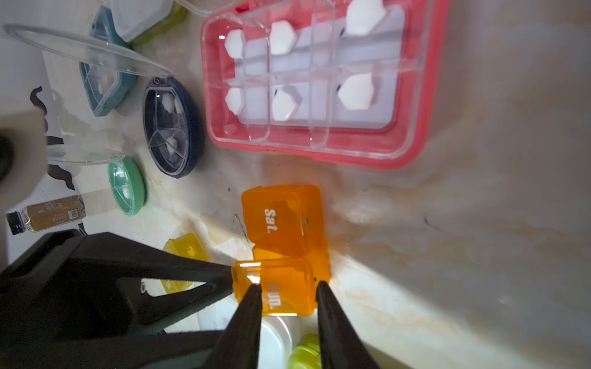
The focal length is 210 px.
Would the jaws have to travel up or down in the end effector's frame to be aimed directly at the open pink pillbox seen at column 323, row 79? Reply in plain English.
In the tool frame, the vertical direction toward the open pink pillbox seen at column 323, row 79 is up.

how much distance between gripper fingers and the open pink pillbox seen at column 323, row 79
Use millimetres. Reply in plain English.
The open pink pillbox seen at column 323, row 79 is located 95 mm from the end effector's fingertips.

